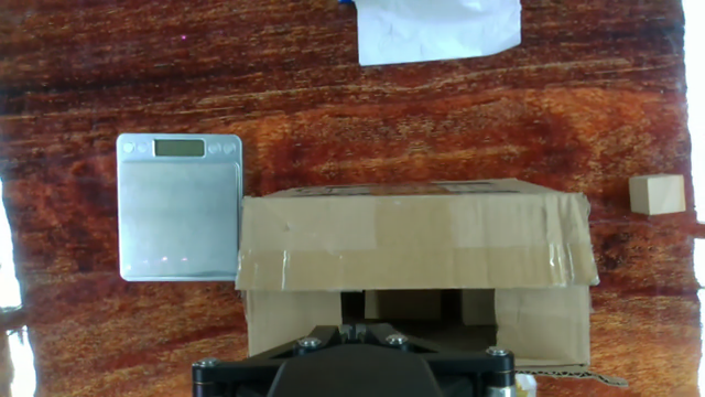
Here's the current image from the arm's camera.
[request] Estimate depth: the point at (682, 244).
[reply] roughly 444 millimeters
[request] what is distance of the point at (266, 19) to the camera
[reply] roughly 429 millimeters
[request] the point at (517, 210) or the point at (33, 341) nearer to camera
[reply] the point at (517, 210)
[request] As seen in the photo, which lies farther from the camera: the point at (537, 143) or the point at (539, 323)?
[reply] the point at (537, 143)
[request] Estimate the distance between the camera and the point at (93, 279).
[reply] roughly 448 millimeters
[request] how far between the point at (33, 341) and the point at (539, 323)
[reply] roughly 434 millimeters
